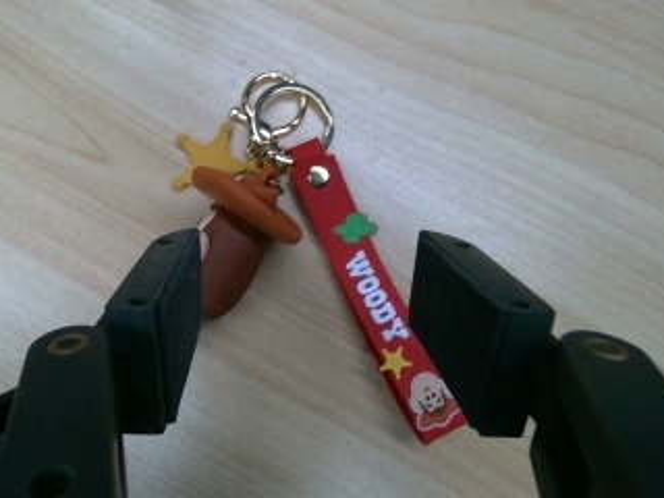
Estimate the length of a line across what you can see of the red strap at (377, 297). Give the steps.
Physical size ≈ 10.6 cm
Opposite edges: (305, 144), (442, 435)
Size in the image = sqrt((442 - 305)^2 + (435 - 144)^2) = 322 px
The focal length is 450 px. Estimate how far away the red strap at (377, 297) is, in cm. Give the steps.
Depth = focal length * physical size / size in the image = 450 * 10.6 / 322 = 14.8 cm
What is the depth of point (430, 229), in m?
0.163
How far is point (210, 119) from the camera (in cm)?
16.3
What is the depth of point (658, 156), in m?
0.171
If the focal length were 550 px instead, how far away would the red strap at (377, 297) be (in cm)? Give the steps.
Depth = focal length * physical size / size in the image = 550 * 10.6 / 322 = 18.1 cm
